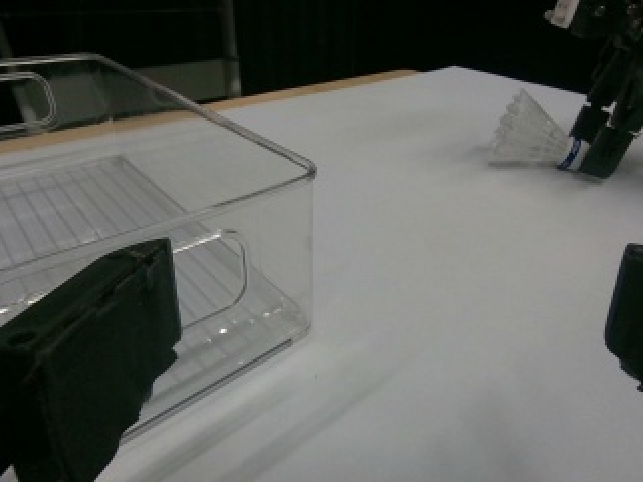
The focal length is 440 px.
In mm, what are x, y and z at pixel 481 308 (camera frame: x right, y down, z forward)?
(80, 34, 212)

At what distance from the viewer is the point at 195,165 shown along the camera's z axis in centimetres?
24.1

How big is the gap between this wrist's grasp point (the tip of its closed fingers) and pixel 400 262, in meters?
0.134

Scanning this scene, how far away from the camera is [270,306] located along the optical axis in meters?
0.172

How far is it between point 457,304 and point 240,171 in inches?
4.83

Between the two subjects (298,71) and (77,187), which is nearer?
(77,187)

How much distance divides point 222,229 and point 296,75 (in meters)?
1.479

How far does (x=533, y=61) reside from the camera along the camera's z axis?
35.75 inches

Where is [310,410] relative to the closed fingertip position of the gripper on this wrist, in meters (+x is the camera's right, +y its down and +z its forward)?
(-0.021, 0.056, 0.052)

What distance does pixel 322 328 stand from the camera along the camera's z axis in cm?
20.1

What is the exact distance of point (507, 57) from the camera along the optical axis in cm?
96.4

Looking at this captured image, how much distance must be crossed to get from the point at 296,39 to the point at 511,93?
1057 mm

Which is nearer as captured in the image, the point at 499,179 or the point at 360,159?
the point at 499,179

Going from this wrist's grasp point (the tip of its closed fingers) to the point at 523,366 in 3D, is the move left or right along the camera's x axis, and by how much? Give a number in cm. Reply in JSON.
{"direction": "right", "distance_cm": 6.9}

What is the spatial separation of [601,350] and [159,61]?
1596mm

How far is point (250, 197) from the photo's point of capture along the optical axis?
5.50 inches

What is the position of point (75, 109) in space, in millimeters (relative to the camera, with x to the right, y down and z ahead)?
(-178, -96, 329)

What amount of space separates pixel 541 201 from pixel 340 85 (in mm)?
412

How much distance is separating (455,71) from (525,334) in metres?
0.550

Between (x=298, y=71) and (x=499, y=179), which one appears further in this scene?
(x=298, y=71)

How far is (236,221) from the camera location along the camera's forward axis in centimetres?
14.2

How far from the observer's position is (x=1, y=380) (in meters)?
0.054

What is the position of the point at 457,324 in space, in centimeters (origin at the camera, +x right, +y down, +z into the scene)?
(6.4, 3.9, 20.2)

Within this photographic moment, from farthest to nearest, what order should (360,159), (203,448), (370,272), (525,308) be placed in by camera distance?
(360,159) > (370,272) > (525,308) > (203,448)

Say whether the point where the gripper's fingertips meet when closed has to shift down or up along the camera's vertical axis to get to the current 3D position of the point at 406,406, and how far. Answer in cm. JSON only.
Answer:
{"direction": "down", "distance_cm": 5.6}

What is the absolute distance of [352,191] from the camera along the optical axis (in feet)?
1.034

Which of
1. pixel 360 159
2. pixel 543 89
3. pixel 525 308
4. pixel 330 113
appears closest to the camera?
pixel 525 308
